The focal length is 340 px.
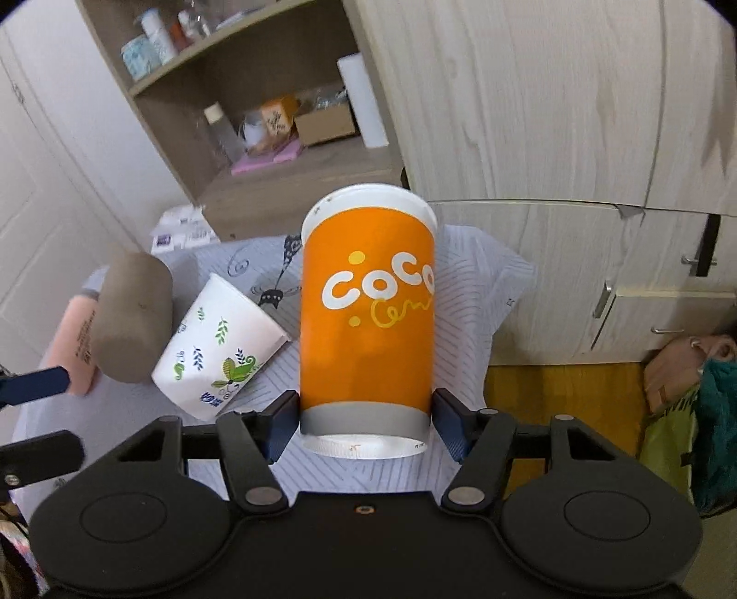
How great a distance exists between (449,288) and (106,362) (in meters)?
0.275

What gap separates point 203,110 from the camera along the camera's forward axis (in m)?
0.650

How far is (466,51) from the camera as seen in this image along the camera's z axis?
0.993 feet

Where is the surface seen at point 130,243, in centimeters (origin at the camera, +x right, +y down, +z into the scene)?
(-110.7, -36.4, 132.1)

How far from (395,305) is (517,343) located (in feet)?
2.358

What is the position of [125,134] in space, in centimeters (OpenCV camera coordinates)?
(-88.1, -68.3, 89.7)

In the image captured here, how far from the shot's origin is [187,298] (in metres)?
0.304

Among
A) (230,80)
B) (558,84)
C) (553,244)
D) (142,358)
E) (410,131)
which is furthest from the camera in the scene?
(230,80)

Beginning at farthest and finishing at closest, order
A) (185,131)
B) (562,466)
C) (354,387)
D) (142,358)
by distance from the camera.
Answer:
(185,131) → (142,358) → (354,387) → (562,466)

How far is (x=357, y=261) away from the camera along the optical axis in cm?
13.8

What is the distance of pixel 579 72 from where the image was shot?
0.898 ft

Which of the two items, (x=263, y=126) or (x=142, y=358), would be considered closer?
(x=142, y=358)

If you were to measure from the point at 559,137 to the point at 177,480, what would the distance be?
20.03 inches

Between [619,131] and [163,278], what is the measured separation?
573mm

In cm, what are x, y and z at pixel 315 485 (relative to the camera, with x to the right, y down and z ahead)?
(-2.6, 9.0, 17.0)

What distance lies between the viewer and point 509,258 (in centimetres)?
27.0

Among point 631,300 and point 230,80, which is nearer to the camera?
point 631,300

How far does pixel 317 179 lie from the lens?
56.1cm

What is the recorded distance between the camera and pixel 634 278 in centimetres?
50.7

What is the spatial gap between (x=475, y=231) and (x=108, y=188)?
5.167ft

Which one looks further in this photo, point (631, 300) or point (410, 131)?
point (631, 300)

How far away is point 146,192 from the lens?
112.4 centimetres

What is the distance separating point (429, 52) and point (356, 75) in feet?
0.624
